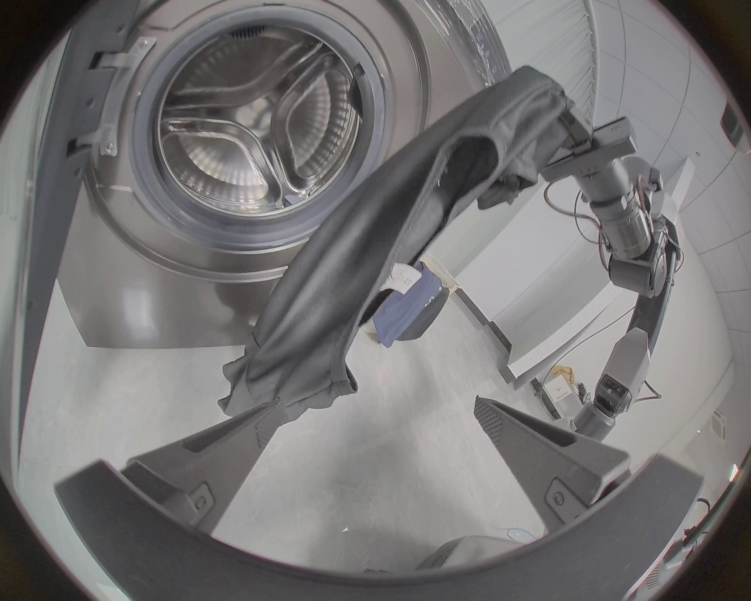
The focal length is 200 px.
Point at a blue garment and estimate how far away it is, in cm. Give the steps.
Location: (400, 310)
Edge pixels: (377, 335), (432, 273)
Span in the image = √((432 − 377)² + (335 − 273)²) = 83 px
Physical span ≈ 28.0 cm
Depth = focal length × physical span ÷ span in the image = 200 × 28.0 ÷ 83 = 67.5 cm
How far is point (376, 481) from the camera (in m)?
0.41
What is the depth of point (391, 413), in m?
0.61
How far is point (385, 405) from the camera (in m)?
0.62
